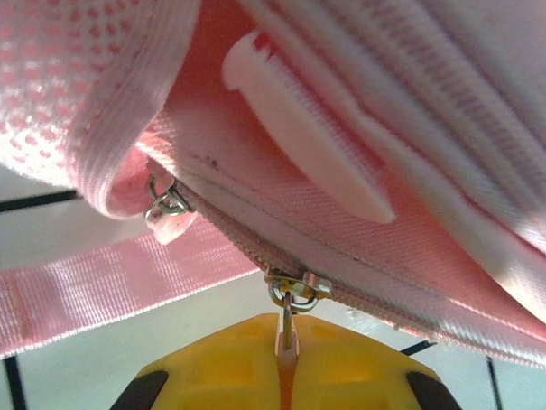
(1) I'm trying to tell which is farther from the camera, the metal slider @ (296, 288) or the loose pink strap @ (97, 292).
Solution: The loose pink strap.
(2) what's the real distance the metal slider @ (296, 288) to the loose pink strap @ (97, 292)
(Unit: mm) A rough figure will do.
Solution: 80 mm.
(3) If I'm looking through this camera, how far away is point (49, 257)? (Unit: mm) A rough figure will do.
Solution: 122 mm.
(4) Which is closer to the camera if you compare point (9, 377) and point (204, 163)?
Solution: Point (204, 163).
